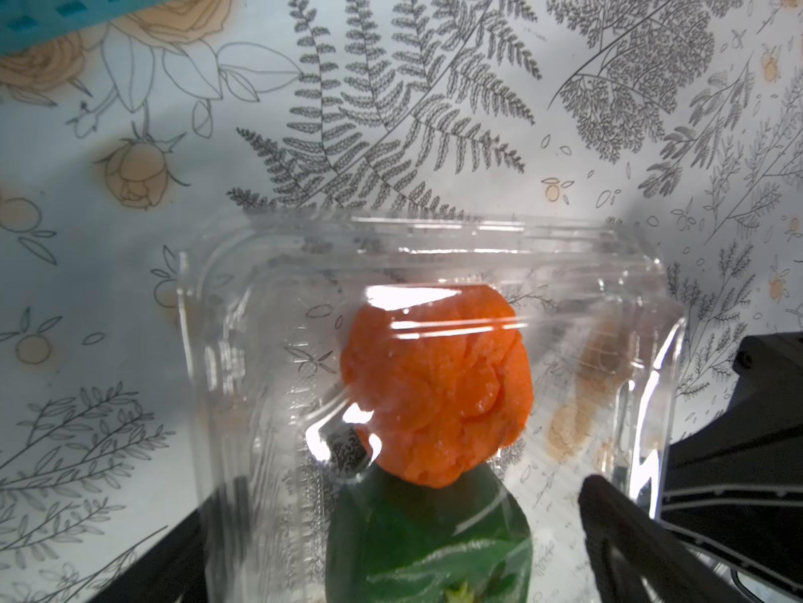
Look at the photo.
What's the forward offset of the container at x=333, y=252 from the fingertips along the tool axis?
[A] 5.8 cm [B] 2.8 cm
[A]

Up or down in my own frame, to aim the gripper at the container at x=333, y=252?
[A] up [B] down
[A]

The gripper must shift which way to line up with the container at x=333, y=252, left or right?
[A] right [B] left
[B]

